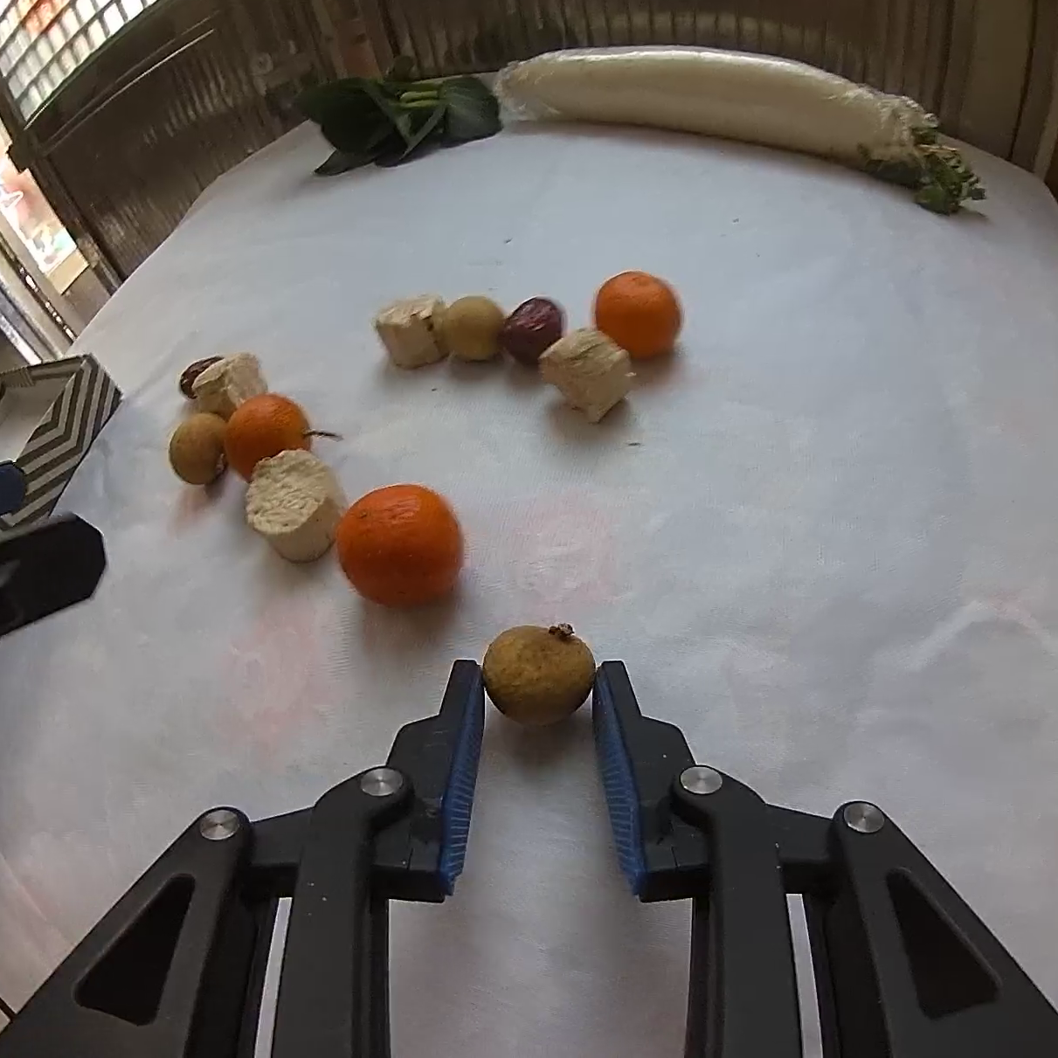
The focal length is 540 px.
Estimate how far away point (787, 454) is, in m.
0.155
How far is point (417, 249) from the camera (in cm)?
24.6
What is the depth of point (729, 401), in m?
0.168
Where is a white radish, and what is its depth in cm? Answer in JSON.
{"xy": [708, 98], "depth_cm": 24.9}
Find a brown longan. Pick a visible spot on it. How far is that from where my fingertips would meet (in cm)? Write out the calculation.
Where the fingertips would meet: at (532, 689), depth ≈ 12.9 cm
Brown longan: at (539, 676), depth ≈ 11.1 cm
Forward = object depth - fingertip depth = 11.1 - 12.9 = -1.8 cm
Right of the fingertips ≈ 0.1 cm
Down from the fingertips ≈ -0.8 cm
Total distance = sqrt(forward^2 + right^2 + down^2) = sqrt((-1.8)^2 + 0.1^2 + (-0.8)^2) = 2.0 cm
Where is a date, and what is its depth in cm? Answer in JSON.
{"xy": [535, 329], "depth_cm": 17.6}
